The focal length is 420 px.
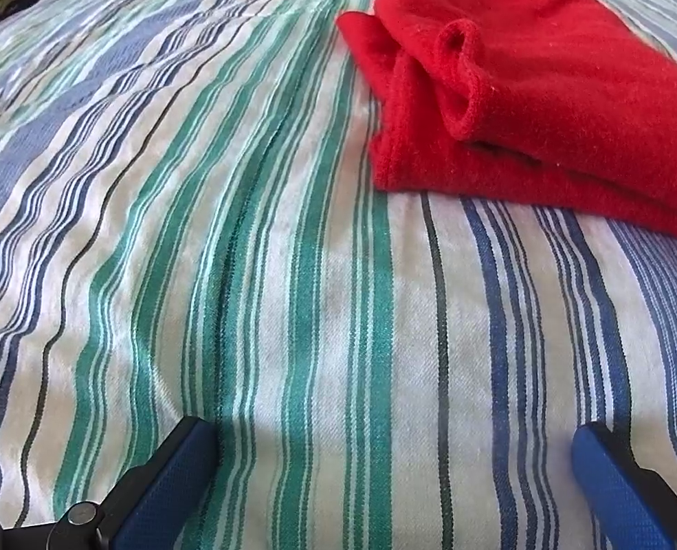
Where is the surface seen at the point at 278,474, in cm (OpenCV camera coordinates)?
(-1.5, 4.5, 8.8)

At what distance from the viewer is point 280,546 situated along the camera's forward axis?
0.08 meters

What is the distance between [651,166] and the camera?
123mm

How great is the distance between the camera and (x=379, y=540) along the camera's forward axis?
78mm

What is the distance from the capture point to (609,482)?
0.07 m

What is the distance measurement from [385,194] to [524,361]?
0.237ft

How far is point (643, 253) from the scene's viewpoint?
0.13 metres

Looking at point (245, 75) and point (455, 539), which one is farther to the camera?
point (245, 75)

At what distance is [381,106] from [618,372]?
0.15 metres

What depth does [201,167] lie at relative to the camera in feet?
0.51

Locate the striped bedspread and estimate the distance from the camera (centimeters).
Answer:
(260,294), 11.8 centimeters

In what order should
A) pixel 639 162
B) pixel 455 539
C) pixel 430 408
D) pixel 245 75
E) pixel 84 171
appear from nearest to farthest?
pixel 455 539, pixel 430 408, pixel 639 162, pixel 84 171, pixel 245 75

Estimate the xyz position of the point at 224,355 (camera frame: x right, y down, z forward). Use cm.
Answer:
(-3.0, 2.1, 10.7)

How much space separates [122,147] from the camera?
17.1 cm

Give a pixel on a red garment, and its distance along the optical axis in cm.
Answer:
[556,108], 12.2 cm

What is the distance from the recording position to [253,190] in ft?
0.47

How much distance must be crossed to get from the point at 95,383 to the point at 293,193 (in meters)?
0.09

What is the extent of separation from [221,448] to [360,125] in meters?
0.14
